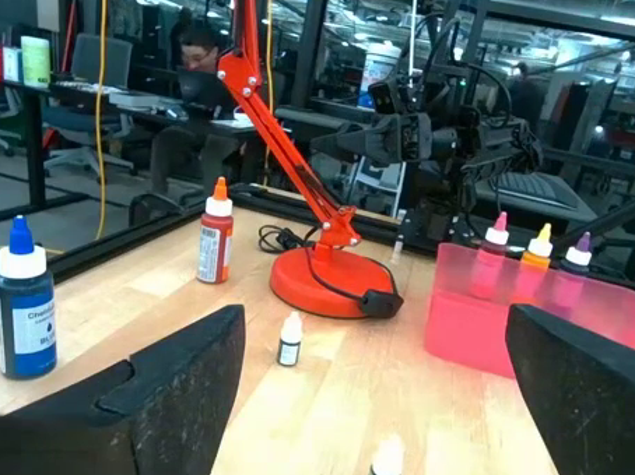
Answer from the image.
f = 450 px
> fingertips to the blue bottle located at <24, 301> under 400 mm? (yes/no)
yes
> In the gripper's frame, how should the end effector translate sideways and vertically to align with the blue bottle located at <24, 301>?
left by 224 mm and down by 82 mm
